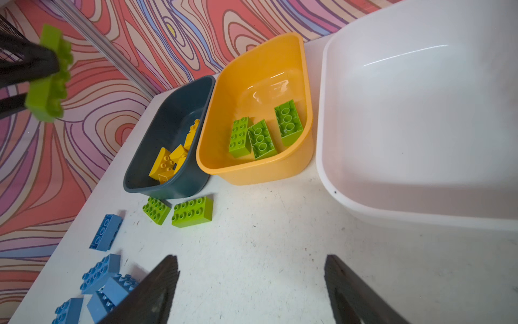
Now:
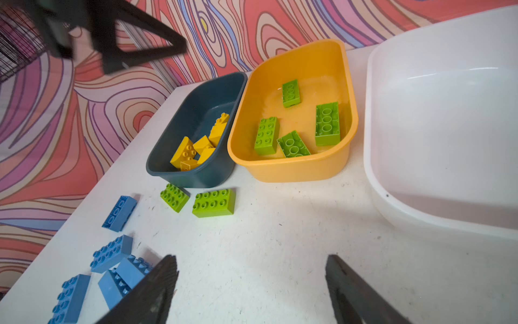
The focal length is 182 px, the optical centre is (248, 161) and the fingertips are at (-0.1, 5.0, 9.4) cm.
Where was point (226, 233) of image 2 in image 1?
[205, 241]
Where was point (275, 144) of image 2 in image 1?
[248, 144]
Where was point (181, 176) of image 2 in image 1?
[158, 189]
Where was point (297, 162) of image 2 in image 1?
[262, 165]
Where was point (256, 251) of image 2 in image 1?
[233, 255]
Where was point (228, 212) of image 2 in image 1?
[205, 220]
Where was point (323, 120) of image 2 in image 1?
[284, 120]
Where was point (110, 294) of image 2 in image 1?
[98, 315]
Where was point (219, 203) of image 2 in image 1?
[196, 212]
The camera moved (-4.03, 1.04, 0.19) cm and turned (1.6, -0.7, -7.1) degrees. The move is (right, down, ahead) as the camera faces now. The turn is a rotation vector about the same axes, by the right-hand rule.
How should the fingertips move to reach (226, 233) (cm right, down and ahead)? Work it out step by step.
Match in image 1: (205, 241)
Lens distortion: small
Without the rotation = (205, 241) rotated by (-1.6, 0.7, 7.1) degrees = (197, 241)
Disparity in x = 197 - 226 = -29 px
Pixels from centre = 197 - 248 = -51 px
Depth = (focal length * move right - pixels from centre * move ahead) / disparity = (182 * (-4.03) - (-51) * 0.19) / (-29) = (-733.46 - (-9.69)) / (-29) = -723.77 / (-29) = 25.0 cm
Right of the camera ~ -3.1 cm
Down from the camera ~ 9.3 cm
Offset = (right, down, depth) - fingertips = (-3.1, 9.3, 25.0) - (-0.1, 5.0, 9.4) = (-3.0, 4.3, 15.6) cm
If I closed now, would that point be between the fingertips? no
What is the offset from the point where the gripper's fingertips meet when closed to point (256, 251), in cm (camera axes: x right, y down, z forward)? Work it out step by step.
Match in image 1: (233, 255)
Lens distortion: small
Without the rotation = (233, 255) rotated by (-1.6, 0.7, 7.1) degrees = (223, 259)
Disparity in x = 223 - 256 = -33 px
Pixels from centre = 223 - 248 = -25 px
Depth = (focal length * move right - pixels from centre * move ahead) / disparity = (182 * (-4.03) - (-25) * 0.19) / (-33) = (-733.46 - (-4.75)) / (-33) = -728.71 / (-33) = 22.1 cm
Right of the camera ~ 1.0 cm
Down from the camera ~ 10.2 cm
Offset = (right, down, depth) - fingertips = (1.0, 10.2, 22.1) - (-0.1, 5.0, 9.4) = (1.1, 5.2, 12.7) cm
If I closed now, would that point be between the fingertips? no
